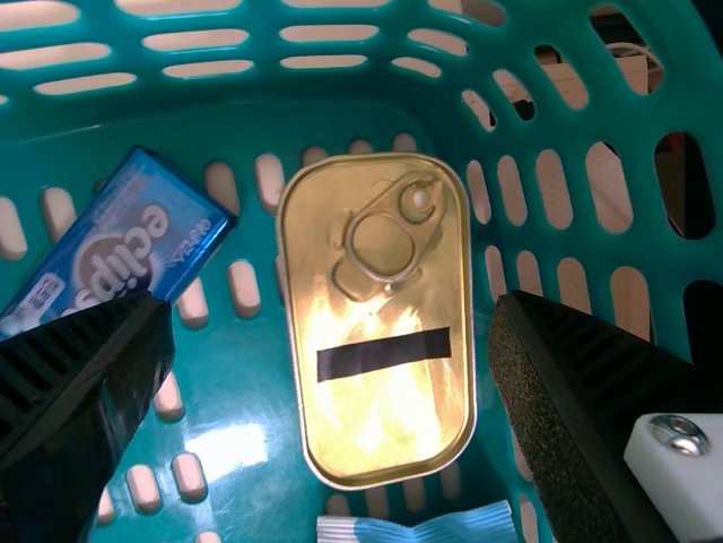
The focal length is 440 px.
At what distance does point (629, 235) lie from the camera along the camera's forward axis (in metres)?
0.104

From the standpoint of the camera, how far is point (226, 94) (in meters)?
0.151

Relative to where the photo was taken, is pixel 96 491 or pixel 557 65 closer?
pixel 96 491

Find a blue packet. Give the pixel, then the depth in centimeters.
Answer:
(137, 236), 13.9 centimeters

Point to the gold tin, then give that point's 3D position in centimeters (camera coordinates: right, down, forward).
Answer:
(380, 423), at (0.6, 5.0, 13.8)

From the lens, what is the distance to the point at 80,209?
0.156 m

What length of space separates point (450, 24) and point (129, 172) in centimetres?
10.3

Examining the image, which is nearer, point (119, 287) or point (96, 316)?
point (96, 316)

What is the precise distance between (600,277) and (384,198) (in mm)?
62

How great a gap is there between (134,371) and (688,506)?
0.099 metres

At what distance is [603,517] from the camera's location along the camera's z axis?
0.203 ft

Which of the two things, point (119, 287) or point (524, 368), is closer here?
point (524, 368)

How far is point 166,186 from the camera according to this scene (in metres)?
0.139

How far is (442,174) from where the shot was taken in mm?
129

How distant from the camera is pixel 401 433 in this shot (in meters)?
0.140

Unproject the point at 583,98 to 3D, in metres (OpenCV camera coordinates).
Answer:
(0.056, -0.042, 0.110)

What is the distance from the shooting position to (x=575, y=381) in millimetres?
81

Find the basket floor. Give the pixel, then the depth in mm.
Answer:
(259,385), 179 mm

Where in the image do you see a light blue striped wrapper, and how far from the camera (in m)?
(441, 525), 0.179 m

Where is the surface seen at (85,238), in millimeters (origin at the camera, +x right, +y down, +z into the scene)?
(-86, -8, 136)

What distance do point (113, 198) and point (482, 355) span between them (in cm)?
14.5
